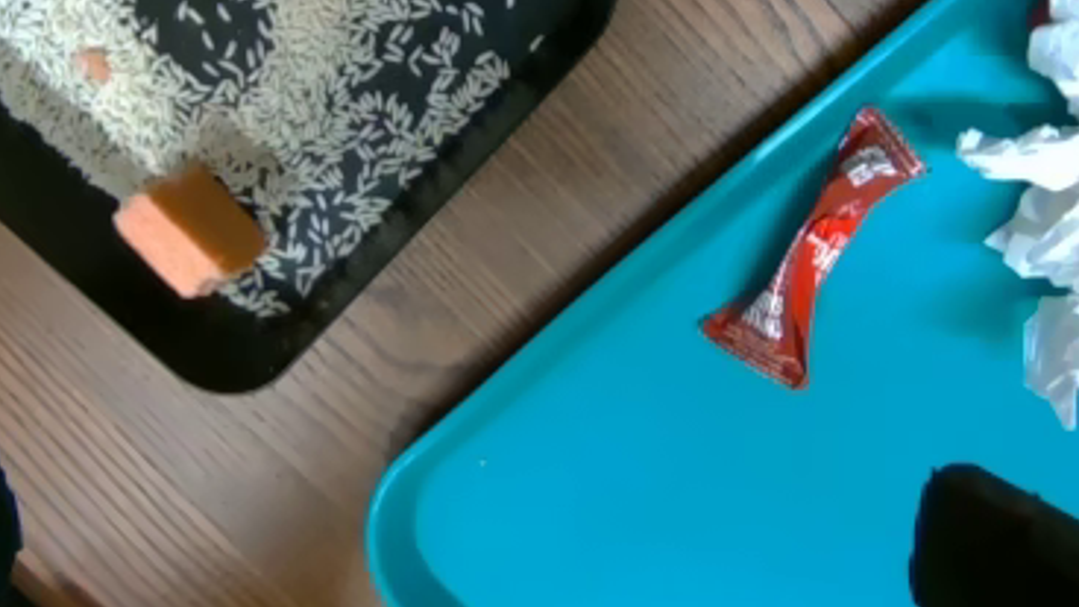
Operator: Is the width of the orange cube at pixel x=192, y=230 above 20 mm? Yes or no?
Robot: Yes
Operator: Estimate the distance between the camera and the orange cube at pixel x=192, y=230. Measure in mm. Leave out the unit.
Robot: 290
